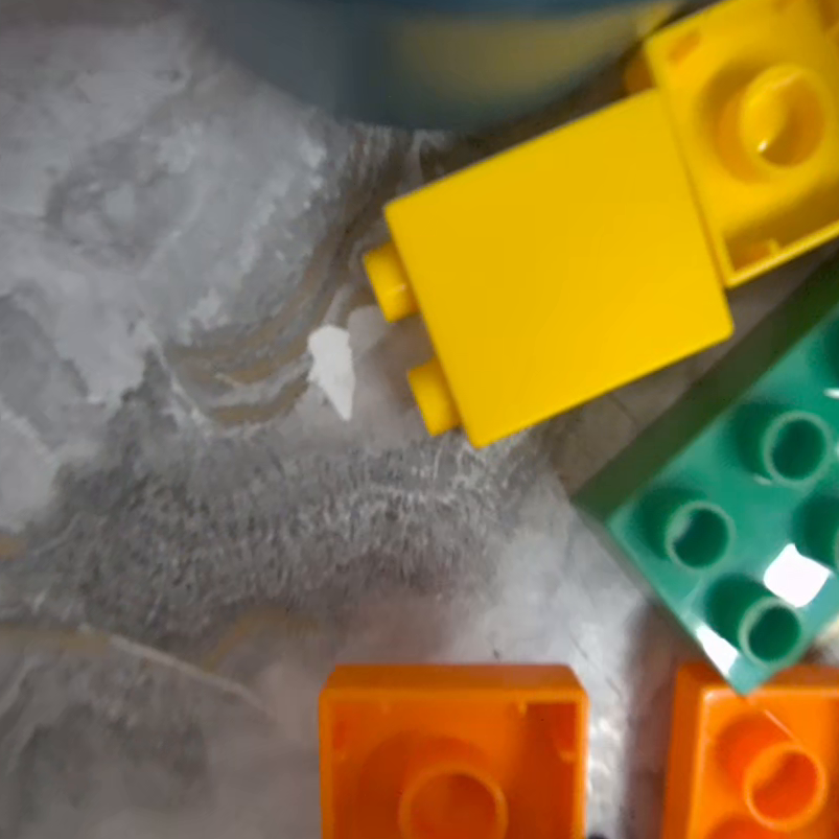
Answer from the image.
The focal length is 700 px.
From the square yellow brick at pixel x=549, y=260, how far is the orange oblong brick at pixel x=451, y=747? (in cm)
5.9
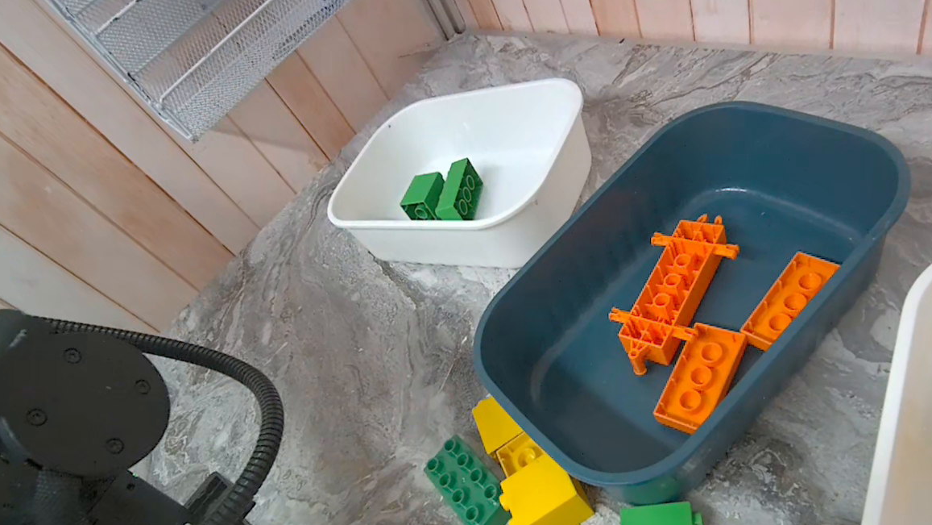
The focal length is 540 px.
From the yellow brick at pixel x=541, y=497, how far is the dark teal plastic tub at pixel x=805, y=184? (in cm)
25.2
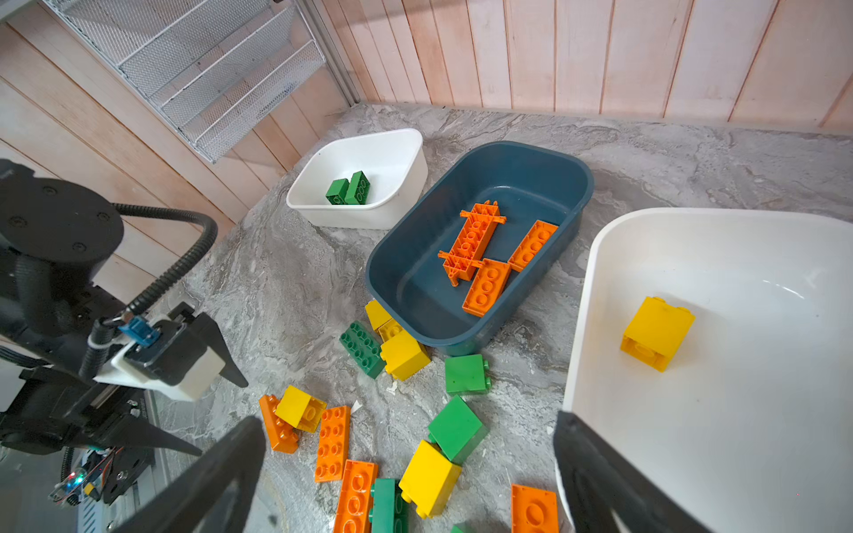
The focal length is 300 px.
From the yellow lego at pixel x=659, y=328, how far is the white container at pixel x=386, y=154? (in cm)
44.9
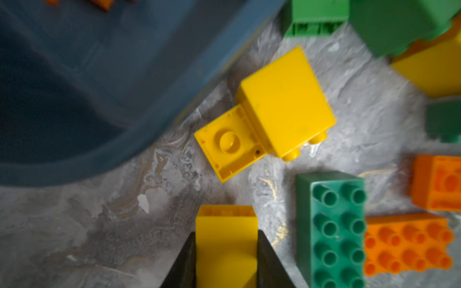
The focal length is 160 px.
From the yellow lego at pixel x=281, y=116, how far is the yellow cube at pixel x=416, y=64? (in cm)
9.4
